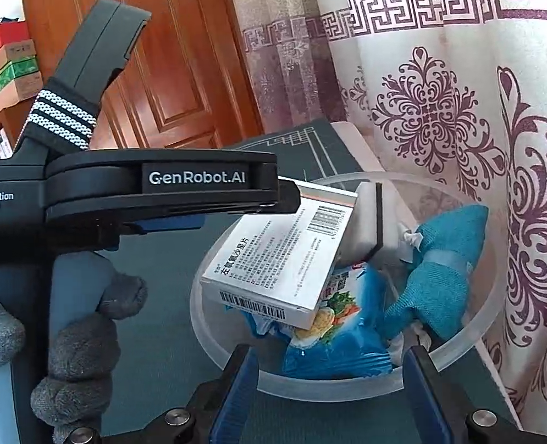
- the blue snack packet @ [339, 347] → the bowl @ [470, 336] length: 67 mm.
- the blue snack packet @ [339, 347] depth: 149 mm.
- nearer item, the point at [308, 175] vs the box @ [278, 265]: The box @ [278, 265].
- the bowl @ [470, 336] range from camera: 139 mm.
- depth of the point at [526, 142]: 99 mm.
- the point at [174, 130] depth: 1096 mm.
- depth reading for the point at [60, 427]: 98 mm.
